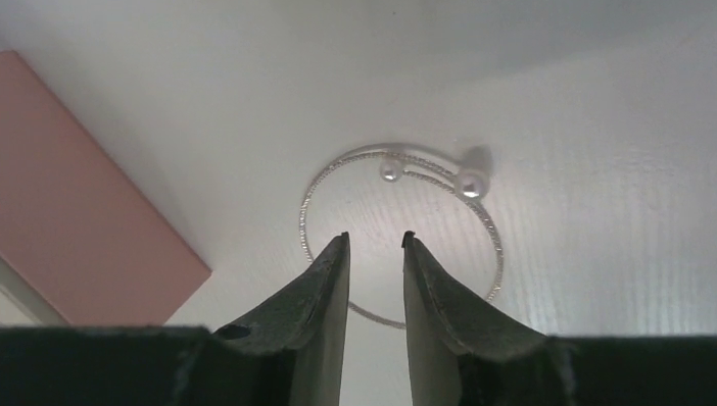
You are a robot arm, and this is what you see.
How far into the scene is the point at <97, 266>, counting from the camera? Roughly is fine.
roughly 24 centimeters
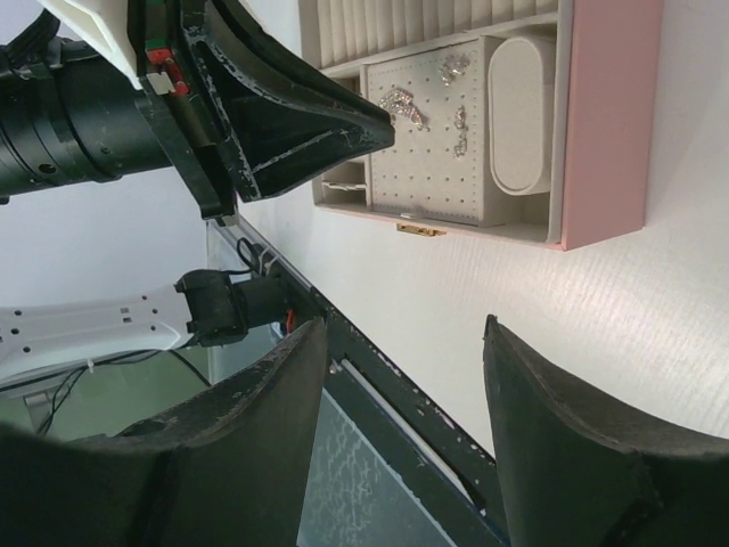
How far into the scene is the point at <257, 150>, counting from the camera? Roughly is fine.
roughly 24 centimeters
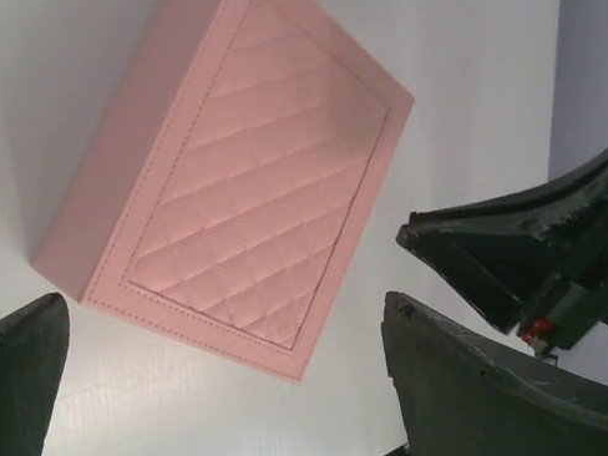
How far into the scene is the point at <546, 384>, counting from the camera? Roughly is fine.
roughly 9 centimeters
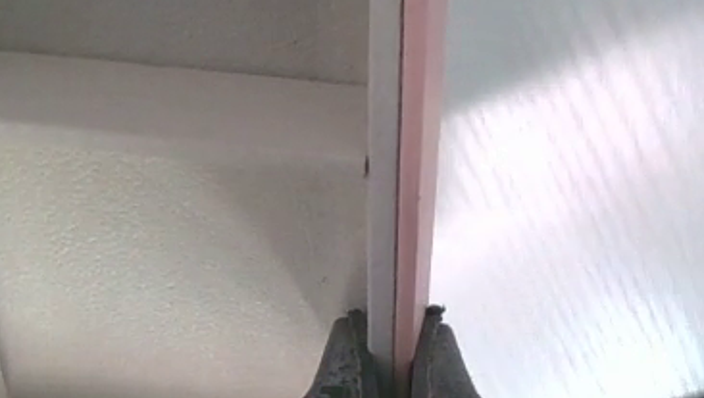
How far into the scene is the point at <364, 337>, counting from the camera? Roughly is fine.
roughly 13 centimeters
